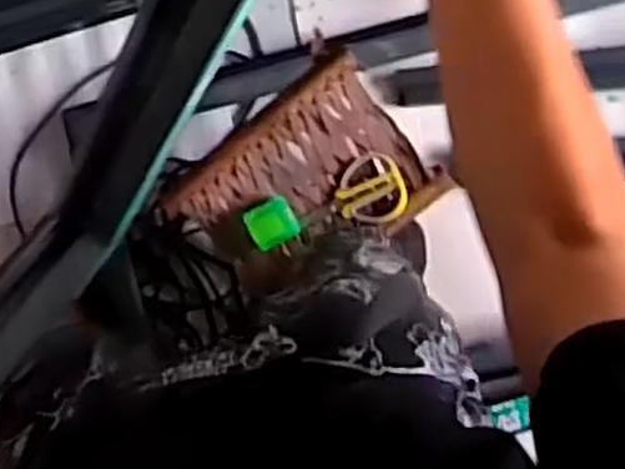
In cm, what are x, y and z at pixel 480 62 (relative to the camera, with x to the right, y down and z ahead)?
(9.1, -9.3, 50.5)

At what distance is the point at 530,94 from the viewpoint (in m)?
0.491

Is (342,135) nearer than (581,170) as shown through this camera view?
No

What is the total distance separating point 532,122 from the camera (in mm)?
491

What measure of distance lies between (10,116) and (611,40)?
1007 millimetres

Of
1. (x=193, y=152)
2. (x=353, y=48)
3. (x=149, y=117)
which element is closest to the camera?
(x=149, y=117)

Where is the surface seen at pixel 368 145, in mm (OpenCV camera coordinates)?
(74, -118, 1235)

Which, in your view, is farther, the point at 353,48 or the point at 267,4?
the point at 267,4

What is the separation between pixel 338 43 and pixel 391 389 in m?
0.772

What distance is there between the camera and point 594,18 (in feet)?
5.001

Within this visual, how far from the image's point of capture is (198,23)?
65.4 centimetres

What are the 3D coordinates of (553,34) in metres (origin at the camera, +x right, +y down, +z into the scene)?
(0.129, -0.107, 0.503)

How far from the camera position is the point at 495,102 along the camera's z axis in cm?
50.2

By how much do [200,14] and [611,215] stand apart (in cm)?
31.9

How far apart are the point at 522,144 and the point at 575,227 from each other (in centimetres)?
5.3

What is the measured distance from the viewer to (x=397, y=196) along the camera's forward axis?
1228 millimetres

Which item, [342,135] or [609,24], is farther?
[609,24]

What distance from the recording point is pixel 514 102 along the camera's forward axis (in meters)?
0.495

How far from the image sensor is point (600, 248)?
467 mm

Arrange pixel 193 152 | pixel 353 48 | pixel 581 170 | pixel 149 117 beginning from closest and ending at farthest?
pixel 581 170 → pixel 149 117 → pixel 353 48 → pixel 193 152

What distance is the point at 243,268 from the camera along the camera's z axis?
1275 millimetres

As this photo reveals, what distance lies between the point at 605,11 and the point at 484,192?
113.0 cm

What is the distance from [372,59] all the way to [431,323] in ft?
2.028
